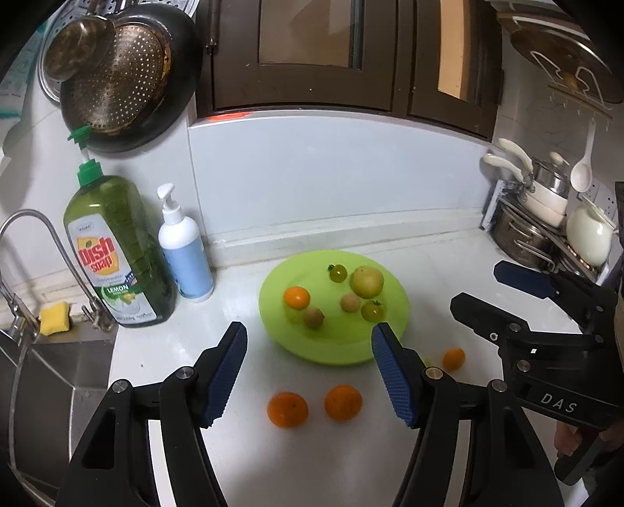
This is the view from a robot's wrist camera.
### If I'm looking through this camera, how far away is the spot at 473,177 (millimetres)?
478

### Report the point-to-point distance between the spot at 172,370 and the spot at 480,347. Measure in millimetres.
449

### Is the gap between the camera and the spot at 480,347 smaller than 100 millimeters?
no

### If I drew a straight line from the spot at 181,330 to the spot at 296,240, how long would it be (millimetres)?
248

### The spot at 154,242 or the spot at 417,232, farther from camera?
spot at 417,232

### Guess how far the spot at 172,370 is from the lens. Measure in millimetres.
257

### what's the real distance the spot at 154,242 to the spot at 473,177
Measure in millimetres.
692

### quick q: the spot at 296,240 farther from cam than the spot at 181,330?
yes

